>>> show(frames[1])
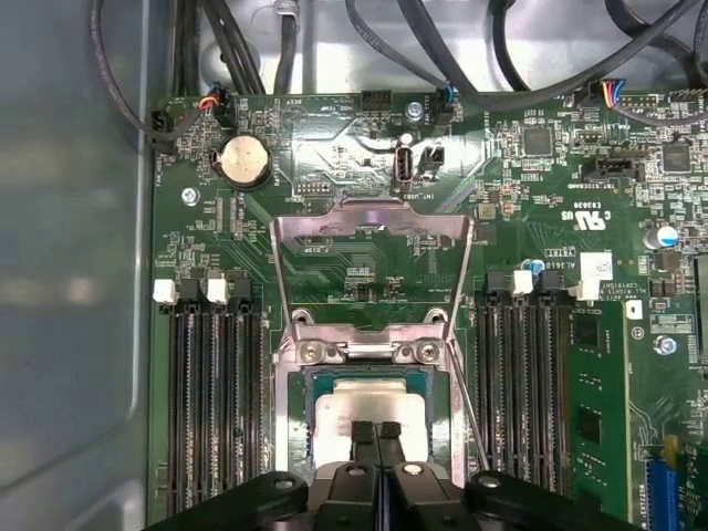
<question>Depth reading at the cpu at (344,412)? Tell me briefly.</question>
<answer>I'd say 6.5in.</answer>
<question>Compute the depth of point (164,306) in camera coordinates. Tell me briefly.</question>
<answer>Depth: 6.7in.</answer>
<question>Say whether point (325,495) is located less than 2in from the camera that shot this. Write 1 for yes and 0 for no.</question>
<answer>0</answer>
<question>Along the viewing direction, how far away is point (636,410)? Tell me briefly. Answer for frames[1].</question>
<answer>6.9in or so.</answer>
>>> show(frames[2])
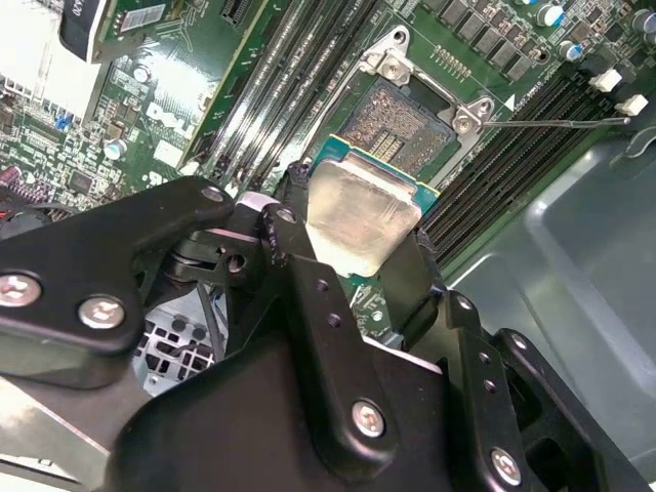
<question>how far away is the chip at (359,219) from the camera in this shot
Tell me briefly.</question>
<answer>Roughly 5.8in.</answer>
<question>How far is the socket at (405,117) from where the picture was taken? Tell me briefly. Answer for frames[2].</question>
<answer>8.1in.</answer>
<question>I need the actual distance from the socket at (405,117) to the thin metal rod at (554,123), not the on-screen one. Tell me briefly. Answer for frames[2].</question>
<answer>Estimated: 2.9in.</answer>
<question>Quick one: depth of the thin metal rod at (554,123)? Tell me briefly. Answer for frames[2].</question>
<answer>It's roughly 7.9in from the lens.</answer>
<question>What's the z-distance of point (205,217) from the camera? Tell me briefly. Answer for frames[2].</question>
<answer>It's 3.8in away.</answer>
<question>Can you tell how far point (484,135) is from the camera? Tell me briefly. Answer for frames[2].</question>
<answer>Roughly 8.3in.</answer>
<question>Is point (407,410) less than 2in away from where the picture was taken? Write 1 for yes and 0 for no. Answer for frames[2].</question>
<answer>0</answer>
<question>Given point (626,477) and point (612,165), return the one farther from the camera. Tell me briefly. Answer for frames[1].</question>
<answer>Point (612,165) is more distant.</answer>
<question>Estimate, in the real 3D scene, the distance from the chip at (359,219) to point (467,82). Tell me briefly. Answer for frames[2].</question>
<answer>Close to 4.1in.</answer>
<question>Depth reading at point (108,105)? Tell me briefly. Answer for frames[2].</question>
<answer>Depth: 8.1in.</answer>
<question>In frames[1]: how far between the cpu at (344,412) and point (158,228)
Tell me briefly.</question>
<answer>Somewhere around 4.2in.</answer>
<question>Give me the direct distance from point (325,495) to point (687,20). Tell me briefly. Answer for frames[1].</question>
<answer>Somewhere around 9.1in.</answer>
